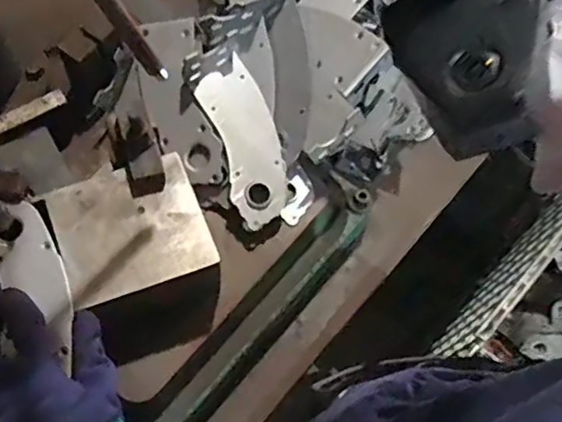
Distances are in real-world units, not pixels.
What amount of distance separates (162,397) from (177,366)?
0.105 feet

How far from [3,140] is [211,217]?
0.222m

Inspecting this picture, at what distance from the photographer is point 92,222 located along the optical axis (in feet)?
1.618

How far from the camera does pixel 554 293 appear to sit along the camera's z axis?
128.6 cm

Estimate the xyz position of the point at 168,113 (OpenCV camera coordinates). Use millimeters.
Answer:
(-118, -97, 596)

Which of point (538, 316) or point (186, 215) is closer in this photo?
point (186, 215)

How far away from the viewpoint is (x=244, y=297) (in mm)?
569

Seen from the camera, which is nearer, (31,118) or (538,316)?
(31,118)

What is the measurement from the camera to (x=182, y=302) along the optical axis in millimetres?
542

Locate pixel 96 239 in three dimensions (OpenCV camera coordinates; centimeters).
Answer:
(-16.1, 2.5, 48.7)

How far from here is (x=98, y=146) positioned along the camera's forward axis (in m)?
0.620

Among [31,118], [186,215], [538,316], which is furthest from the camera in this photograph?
[538,316]

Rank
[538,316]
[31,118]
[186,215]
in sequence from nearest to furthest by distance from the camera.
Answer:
[186,215] < [31,118] < [538,316]

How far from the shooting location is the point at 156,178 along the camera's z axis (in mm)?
513

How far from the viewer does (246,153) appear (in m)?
0.587

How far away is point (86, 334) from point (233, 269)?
0.567 ft

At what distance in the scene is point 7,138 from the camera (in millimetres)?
564

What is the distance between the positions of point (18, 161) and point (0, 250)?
0.430 feet

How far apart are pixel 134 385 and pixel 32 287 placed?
131 millimetres

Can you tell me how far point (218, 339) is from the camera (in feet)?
1.815

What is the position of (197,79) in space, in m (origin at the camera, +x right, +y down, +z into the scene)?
(-0.089, -0.129, 0.599)

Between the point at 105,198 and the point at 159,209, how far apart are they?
0.050 metres
